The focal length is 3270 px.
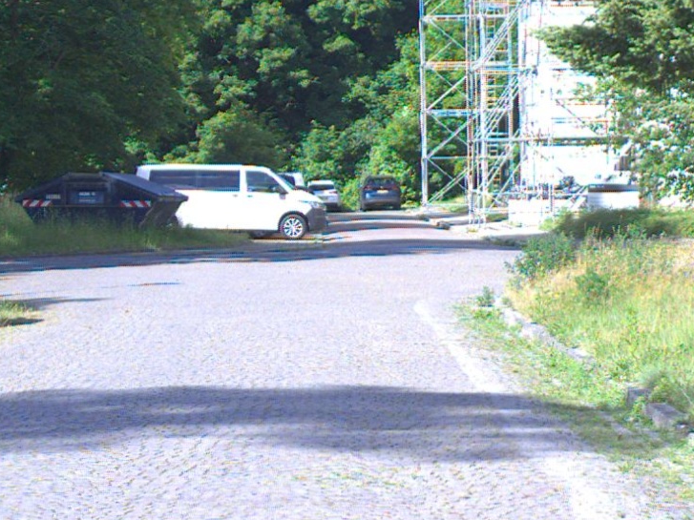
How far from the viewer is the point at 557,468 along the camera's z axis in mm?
17300

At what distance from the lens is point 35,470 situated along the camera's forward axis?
1752cm

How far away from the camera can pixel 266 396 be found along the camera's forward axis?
22.9 meters

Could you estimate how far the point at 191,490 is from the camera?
1632cm

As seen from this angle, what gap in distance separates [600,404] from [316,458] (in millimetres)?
5851

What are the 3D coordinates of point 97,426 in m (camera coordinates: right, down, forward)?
(-1.54, 1.02, 20.26)

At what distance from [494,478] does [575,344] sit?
1377 cm

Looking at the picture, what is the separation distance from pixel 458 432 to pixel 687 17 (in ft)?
80.0

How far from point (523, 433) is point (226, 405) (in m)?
2.70

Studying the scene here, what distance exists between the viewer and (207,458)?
17935 millimetres

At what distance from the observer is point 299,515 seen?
48.7ft

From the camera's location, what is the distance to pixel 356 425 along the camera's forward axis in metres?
20.2

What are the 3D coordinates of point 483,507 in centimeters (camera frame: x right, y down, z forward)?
(63, 114, 1522)

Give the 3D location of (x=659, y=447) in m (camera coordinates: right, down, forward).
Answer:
(1.83, 1.09, 19.12)

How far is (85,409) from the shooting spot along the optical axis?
22042 mm

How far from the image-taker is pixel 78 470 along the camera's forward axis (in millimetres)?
17561
